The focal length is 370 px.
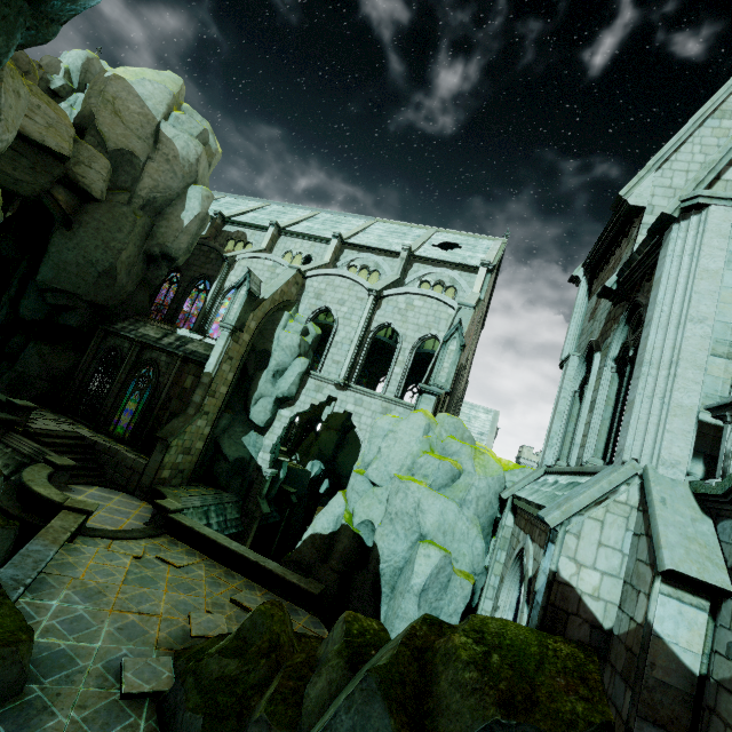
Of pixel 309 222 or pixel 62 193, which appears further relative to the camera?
pixel 309 222

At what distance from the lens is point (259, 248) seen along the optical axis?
29.8m

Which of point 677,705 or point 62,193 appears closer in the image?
point 677,705

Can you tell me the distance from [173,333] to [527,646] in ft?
78.4

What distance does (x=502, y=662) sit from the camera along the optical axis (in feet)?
15.2

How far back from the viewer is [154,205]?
23719 millimetres

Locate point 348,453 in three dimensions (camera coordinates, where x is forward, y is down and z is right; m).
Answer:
(34.75, 8.31, -1.68)

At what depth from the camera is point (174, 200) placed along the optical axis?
24.4 m

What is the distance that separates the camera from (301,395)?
23109mm

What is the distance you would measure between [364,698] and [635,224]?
13.9m

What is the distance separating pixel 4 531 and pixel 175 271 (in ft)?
82.4

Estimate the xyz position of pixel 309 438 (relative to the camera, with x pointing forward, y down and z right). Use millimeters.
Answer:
(36438, 7231, -5636)

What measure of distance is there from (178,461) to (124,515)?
398cm

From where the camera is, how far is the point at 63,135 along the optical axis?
18750 millimetres

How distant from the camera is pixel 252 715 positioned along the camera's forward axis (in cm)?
624

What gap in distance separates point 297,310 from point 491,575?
62.3 feet

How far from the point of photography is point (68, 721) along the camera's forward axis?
6.42 meters

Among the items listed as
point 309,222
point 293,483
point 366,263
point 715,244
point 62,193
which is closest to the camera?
point 715,244

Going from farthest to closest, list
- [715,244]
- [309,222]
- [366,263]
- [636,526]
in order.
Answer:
1. [309,222]
2. [366,263]
3. [715,244]
4. [636,526]

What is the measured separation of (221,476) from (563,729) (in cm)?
2075

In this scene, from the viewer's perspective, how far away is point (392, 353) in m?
39.6

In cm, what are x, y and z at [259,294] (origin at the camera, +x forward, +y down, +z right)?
(2145, -419, -627)
